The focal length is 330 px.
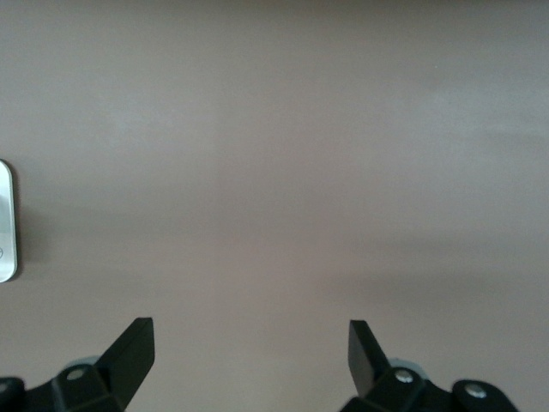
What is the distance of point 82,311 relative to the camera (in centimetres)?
59.9

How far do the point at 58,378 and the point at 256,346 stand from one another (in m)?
0.54

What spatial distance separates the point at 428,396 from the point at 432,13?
1.969 feet

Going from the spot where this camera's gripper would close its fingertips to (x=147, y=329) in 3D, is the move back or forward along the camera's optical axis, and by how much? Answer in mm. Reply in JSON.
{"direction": "back", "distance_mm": 19}

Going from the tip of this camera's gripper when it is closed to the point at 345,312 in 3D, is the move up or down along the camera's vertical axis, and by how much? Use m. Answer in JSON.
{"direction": "down", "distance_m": 0.129}

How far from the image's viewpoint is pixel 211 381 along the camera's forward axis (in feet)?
2.01

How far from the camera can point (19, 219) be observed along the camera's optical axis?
578mm

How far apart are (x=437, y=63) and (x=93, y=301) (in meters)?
0.72

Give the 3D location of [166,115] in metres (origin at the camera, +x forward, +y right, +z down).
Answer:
(0.552, -0.183, -0.153)

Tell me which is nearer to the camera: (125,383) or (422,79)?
(125,383)

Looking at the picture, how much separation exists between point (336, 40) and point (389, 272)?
0.40 m

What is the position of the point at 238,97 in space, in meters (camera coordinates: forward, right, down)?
(0.547, -0.062, -0.181)

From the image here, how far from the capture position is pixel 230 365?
0.61 metres

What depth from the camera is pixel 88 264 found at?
588mm

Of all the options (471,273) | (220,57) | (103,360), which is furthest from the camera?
(471,273)

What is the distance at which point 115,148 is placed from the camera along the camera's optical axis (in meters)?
0.56

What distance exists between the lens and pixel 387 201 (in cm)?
56.6

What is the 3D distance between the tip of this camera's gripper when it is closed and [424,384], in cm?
8.4

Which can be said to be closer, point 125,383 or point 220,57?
point 125,383

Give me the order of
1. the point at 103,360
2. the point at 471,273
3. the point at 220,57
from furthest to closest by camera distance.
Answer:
the point at 471,273 > the point at 220,57 > the point at 103,360

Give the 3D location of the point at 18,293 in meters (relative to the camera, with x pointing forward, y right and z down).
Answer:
(0.596, -0.468, 0.157)

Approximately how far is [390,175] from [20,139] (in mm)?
633

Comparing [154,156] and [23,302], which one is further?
[23,302]

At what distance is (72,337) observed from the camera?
60.6cm

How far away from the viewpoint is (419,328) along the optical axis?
0.59 m

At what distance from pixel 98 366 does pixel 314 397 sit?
0.60 m

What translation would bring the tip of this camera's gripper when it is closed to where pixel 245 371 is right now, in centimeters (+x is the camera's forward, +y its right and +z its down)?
(44.6, -4.6, 24.3)
